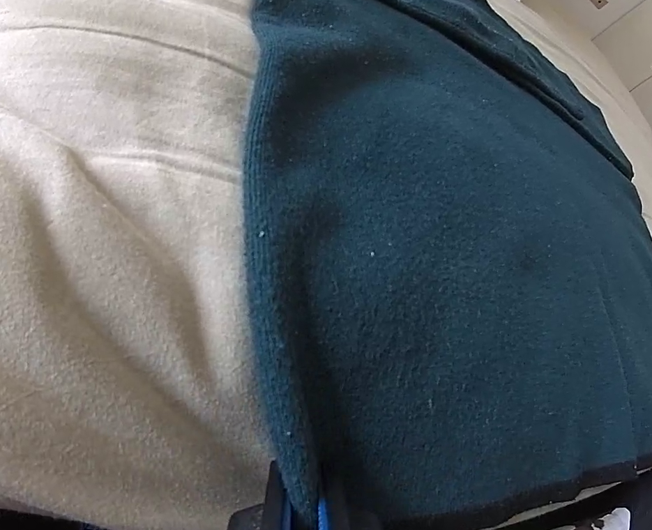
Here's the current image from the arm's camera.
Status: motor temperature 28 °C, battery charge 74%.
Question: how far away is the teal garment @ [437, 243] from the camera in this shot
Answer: About 16.4 centimetres.

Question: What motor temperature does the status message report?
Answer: 28 °C

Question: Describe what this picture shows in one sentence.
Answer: A dark teal piece of fleecy fabric lies on a cream-coloured cloth surface, with the tips of a gripper at its lower edge.

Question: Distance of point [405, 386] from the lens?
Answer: About 12.8 centimetres.

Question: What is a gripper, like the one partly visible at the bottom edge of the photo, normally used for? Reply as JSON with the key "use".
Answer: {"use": "grasping and holding objects"}

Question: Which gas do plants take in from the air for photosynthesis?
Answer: Carbon dioxide

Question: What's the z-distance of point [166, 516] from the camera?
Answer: About 8.3 centimetres.

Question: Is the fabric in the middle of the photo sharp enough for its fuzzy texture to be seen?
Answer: Yes, fairly sharp

